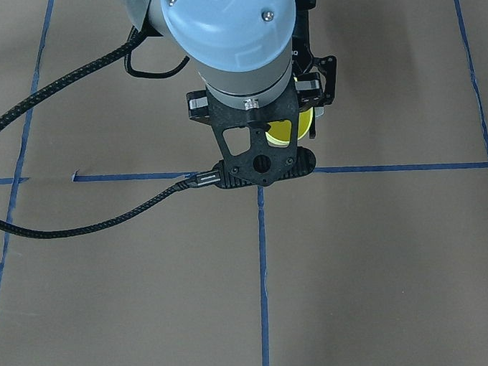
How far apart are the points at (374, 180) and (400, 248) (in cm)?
11.8
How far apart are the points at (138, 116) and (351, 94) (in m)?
0.381
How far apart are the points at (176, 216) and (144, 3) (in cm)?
55.6
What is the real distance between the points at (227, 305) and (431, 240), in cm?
33.9
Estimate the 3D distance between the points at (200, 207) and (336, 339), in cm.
29.2
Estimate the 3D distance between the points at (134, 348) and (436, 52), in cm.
72.3
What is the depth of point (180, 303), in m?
0.749
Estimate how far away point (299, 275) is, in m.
0.769
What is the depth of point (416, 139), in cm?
87.5
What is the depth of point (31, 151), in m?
0.828
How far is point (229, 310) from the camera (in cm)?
74.8
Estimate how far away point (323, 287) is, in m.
0.761
